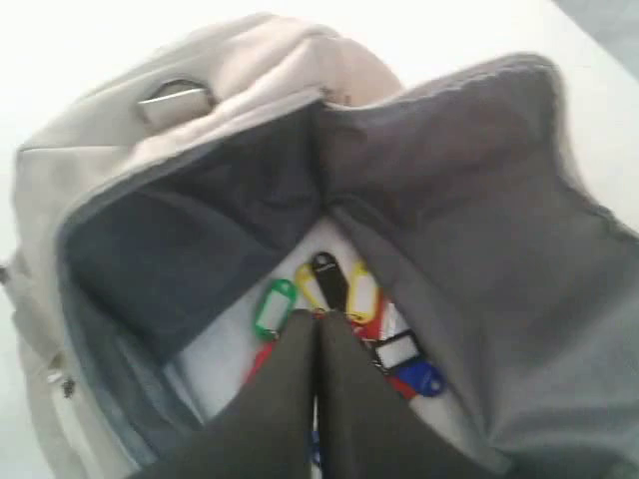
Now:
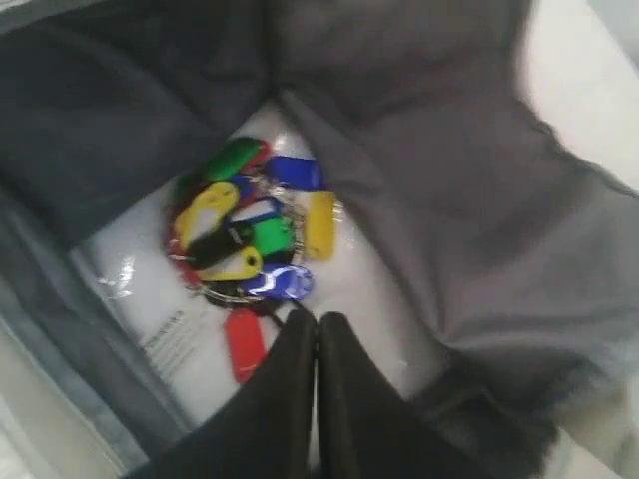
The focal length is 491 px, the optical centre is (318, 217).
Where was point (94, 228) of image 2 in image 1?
[182, 344]
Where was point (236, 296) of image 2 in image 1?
hidden
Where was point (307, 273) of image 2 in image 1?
hidden
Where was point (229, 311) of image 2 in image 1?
hidden
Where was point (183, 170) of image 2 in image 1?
[253, 286]
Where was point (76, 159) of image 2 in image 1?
[166, 289]
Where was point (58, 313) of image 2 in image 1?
[154, 424]
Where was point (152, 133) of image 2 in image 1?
[225, 260]
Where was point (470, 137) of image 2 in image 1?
[516, 229]
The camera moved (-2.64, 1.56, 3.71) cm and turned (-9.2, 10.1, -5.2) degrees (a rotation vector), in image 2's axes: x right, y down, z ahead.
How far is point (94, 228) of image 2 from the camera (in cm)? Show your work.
Same point in image 1: (182, 344)
Lens distortion: small
With the camera's turn undone = (182, 344) rotated by (9.2, -10.1, 5.2) degrees = (80, 251)
Parallax in y = 251 - 228 = 23 px
Pixels from centre = 251 - 217 = 34 px
Depth = (focal length * move down - pixels from centre * move ahead) / parallax = (491 * 1.56 - 34 * 3.71) / 23 = (765.96 - 126.14) / 23 = 639.82 / 23 = 27.8 cm
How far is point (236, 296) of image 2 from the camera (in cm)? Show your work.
Same point in image 1: hidden, so can't triangulate
Depth ≈ 30.9 cm
